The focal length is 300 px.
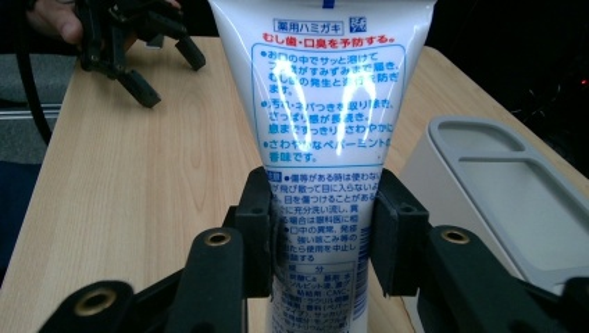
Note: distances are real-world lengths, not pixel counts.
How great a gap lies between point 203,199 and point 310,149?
207mm

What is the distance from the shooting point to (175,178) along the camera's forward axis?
273 millimetres

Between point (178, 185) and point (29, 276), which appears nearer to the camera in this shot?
point (29, 276)

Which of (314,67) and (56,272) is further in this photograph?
(56,272)

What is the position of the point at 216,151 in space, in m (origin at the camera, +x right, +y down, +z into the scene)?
(-0.078, -0.014, 0.302)

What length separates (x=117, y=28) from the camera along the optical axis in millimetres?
304

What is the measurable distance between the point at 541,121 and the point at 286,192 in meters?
1.962

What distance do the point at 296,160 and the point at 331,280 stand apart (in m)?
0.037

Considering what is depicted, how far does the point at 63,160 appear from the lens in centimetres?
26.5

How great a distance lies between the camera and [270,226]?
75mm

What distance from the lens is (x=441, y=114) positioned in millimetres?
421

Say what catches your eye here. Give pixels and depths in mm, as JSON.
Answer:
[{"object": "white toothpaste tube", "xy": [322, 104], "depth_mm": 74}]

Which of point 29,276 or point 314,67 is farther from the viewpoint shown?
point 29,276

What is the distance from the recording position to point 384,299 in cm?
22.9

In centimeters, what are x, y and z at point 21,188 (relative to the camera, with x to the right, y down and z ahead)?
(-25.2, 2.0, 27.7)

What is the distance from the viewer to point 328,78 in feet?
0.237

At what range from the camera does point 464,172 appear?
16.9cm

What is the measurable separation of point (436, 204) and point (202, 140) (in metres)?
0.226
